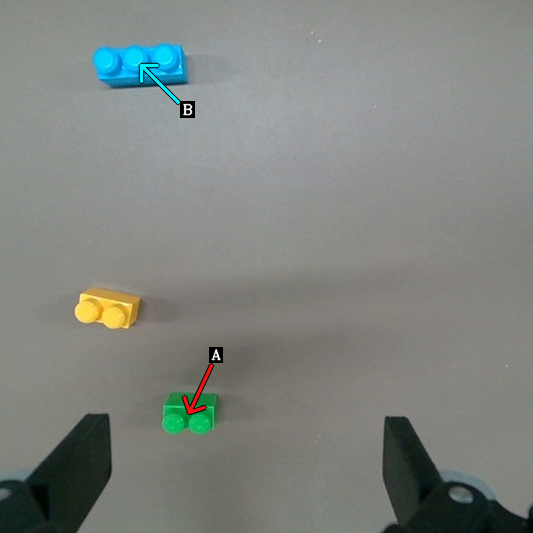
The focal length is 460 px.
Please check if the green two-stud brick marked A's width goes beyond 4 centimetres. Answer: yes
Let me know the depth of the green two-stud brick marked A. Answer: around 56.8 centimetres
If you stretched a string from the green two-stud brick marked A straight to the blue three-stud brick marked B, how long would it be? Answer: around 40.9 centimetres
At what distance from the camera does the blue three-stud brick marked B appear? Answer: around 50.2 centimetres
